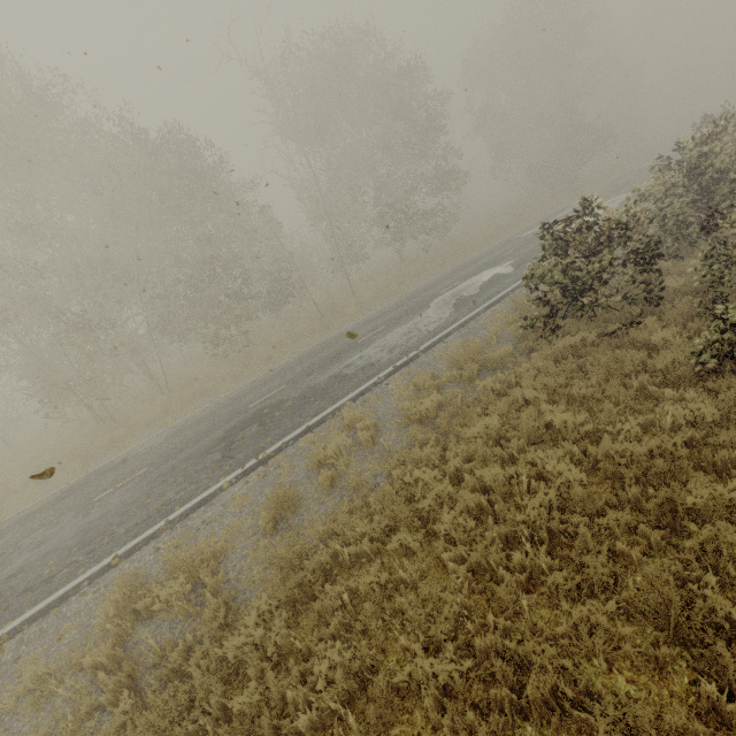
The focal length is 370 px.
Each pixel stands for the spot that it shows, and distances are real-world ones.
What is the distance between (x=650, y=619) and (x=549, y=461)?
2125 millimetres

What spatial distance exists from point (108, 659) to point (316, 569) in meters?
3.24

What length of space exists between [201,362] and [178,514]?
16.7 meters

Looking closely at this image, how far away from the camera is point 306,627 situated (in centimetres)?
513

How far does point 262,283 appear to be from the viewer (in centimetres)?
2159

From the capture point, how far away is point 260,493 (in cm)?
821

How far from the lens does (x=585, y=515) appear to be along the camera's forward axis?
4918 mm

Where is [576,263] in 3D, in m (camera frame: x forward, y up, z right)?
(8.06, 2.28, 4.57)

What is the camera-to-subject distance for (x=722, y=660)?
298cm

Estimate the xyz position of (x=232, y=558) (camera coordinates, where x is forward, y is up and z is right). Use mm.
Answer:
(6664, -3447, -2447)

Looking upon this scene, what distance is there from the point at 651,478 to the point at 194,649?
6567 mm

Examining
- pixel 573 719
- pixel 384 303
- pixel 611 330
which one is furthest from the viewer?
pixel 384 303

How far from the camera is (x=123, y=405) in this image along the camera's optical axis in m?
20.9

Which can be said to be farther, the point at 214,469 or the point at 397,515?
the point at 214,469

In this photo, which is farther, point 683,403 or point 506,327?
point 506,327

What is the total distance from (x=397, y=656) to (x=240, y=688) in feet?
6.96

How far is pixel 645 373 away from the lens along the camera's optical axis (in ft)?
24.0

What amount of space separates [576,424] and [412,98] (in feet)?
82.8

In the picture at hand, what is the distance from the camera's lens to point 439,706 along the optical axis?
374cm

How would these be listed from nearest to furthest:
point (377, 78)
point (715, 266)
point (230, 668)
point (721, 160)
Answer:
point (230, 668)
point (715, 266)
point (721, 160)
point (377, 78)

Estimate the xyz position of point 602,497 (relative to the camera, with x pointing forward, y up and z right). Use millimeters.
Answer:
(4910, -1726, 3123)
